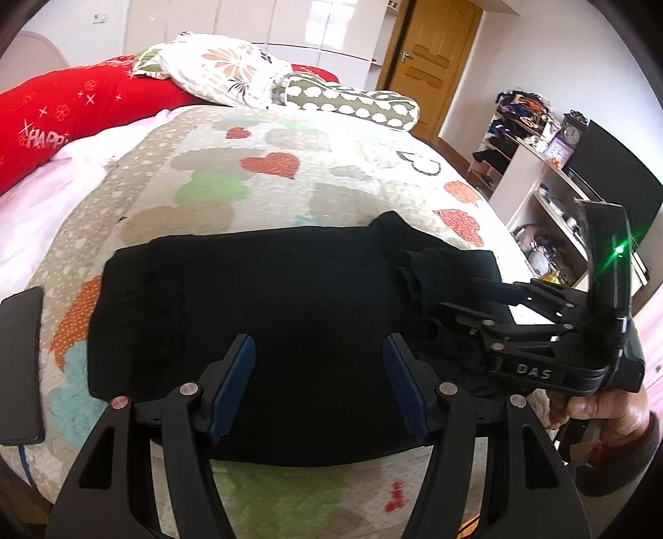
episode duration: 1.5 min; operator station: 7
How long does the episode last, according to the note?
The episode lasts 1.5 min.
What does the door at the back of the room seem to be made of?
Wood, by the look of it.
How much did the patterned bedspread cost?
Can't tell from the photo.
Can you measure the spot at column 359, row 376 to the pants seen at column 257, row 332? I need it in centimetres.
The direct distance between the spot at column 359, row 376 and the pants seen at column 257, row 332 works out to 7.1 centimetres.
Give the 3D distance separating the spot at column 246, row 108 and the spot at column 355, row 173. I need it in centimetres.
Taking depth into account, the spot at column 246, row 108 and the spot at column 355, row 173 are 38.0 centimetres apart.
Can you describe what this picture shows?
A folded black garment lies on a bed with a patterned quilt, with black gripper jaws in the foreground, another hand-held gripper at the right, and shelves and a door in the background.
